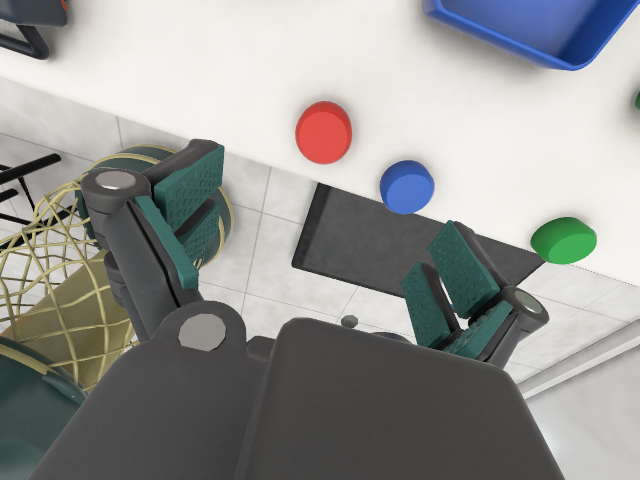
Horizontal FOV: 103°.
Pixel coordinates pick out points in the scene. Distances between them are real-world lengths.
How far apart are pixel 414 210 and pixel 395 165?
0.046 meters

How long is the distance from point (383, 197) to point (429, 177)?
4.3cm

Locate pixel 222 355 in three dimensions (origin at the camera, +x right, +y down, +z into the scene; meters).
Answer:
(-0.017, 0.020, 0.045)

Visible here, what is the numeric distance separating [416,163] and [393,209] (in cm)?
4.6

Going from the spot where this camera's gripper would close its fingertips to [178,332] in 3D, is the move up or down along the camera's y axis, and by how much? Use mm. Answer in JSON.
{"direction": "down", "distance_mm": 25}

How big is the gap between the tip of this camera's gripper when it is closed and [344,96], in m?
0.134

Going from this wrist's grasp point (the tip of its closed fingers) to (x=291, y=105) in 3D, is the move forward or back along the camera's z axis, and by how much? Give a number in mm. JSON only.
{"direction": "forward", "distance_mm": 81}

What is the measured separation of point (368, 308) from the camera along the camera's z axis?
152.9 centimetres

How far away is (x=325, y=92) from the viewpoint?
20.9cm

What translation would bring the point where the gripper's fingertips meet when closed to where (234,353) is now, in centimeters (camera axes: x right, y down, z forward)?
(-1.9, 2.9, -9.0)

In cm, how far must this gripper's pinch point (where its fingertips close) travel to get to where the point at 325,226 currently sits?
95.7

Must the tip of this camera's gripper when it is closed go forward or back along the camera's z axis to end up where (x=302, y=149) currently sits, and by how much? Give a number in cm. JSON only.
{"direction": "forward", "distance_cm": 7.9}

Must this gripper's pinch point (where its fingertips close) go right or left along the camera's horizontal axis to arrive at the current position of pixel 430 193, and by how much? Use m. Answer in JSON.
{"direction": "right", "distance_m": 0.096}

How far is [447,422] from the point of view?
2.5 centimetres

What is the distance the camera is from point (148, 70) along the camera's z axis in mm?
209

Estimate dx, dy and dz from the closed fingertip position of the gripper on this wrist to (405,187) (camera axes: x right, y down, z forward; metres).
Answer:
(0.073, -0.039, 0.092)

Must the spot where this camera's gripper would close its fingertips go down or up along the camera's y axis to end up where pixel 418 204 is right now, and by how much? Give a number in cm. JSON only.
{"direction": "up", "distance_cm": 2.5}

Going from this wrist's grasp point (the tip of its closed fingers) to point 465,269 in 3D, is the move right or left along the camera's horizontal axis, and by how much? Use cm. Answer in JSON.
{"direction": "right", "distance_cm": 5.8}

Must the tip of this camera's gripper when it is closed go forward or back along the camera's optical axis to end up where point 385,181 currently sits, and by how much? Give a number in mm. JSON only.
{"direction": "forward", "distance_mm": 97}

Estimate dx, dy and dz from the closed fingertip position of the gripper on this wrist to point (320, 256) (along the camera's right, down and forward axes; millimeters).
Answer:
(-1, 86, 1060)
